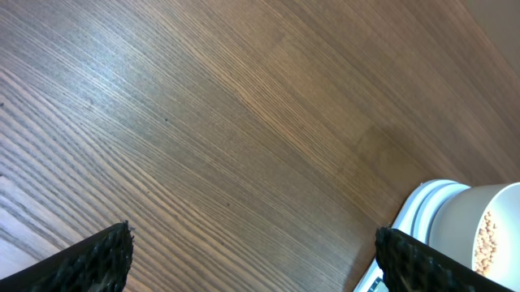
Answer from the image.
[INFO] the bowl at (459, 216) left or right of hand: right
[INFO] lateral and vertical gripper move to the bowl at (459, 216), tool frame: 22.1 cm to the right, then 12.4 cm down
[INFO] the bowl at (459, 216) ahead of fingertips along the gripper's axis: 15.6 cm
